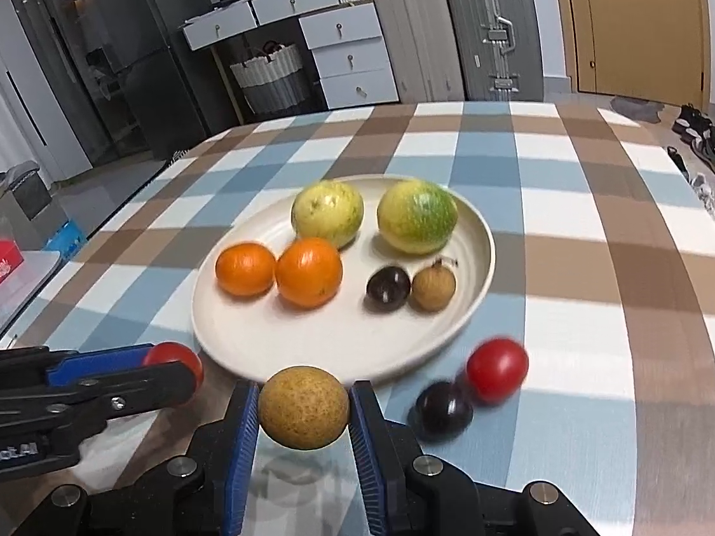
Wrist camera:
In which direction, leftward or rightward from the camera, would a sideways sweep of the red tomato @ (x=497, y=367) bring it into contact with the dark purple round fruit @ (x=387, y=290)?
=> leftward
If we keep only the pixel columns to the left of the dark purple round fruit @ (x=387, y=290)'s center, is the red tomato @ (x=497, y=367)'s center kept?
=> no
